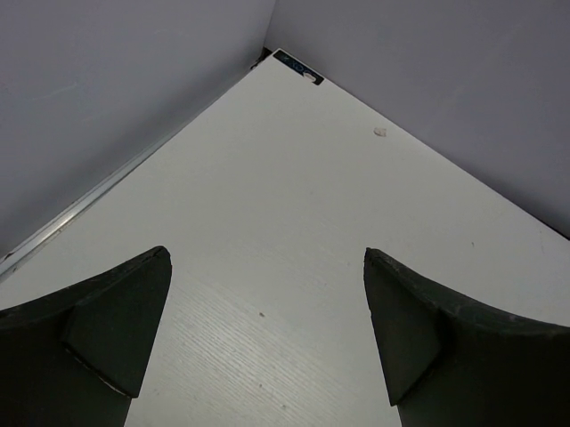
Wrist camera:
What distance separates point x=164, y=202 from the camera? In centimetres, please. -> 46.4
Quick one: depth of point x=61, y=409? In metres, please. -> 0.079
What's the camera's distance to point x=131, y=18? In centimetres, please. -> 37.3
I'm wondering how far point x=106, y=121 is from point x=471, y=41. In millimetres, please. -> 565
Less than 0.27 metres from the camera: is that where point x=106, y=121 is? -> No.
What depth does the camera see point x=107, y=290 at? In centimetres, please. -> 9.6
